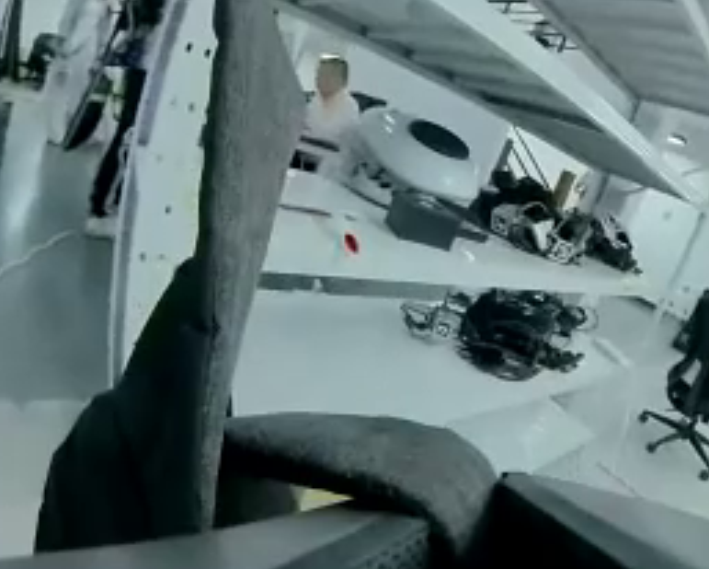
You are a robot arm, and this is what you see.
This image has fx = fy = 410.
Query: Give the depth of pixel (558,12) relative to the camera.
1: 4.1 feet
2: 6.3 feet
3: 2.6 feet
Result: 1
Query: How far from the camera would you say pixel (360,258) is?
1: 4.3 feet
2: 2.3 feet
3: 15.2 feet
4: 8.1 feet
Result: 2
Query: Measure pixel (588,45) to pixel (575,9), straight line.
1: 1.0 feet
2: 0.7 feet
3: 0.5 feet
Result: 1
Query: Tell me how far into the scene pixel (467,321) sits, measured from the camera.
1: 17.2 feet
2: 4.8 feet
3: 32.4 feet
4: 9.1 feet
Result: 2
Query: If I drew a straight line from pixel (558,12) to pixel (467,321), how long would it be?
1: 6.4 feet
2: 2.5 feet
3: 4.0 feet
Result: 3
Query: Pixel (503,305) and pixel (368,349): which is further from the camera?
1: pixel (368,349)
2: pixel (503,305)
Result: 2
